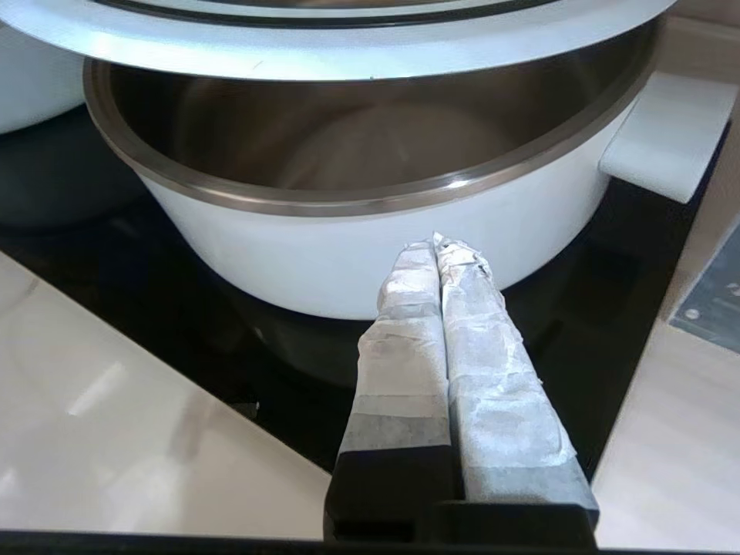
Question: Could you estimate how far pixel <624, 505> is from the camera? Tell me briefly.
Answer: Maybe 221 mm.

Question: Depth estimate for the lid near <286, 46>, please. Tell me briefly.
Answer: Looks like 156 mm.

Question: closer to camera: pixel <698, 30> or pixel <61, 85>? Answer in a sentence.
Answer: The nearer one is pixel <698, 30>.

Question: pixel <304, 516> or pixel <403, 23> nearer to camera
Tell me briefly.
Answer: Looks like pixel <403, 23>.

Question: Depth to pixel <318, 496>, please. Tell me briefly.
Answer: Around 244 mm.

Question: Depth estimate for pixel <242, 499>, please. Tell me briefly.
Answer: Somewhere near 250 mm.

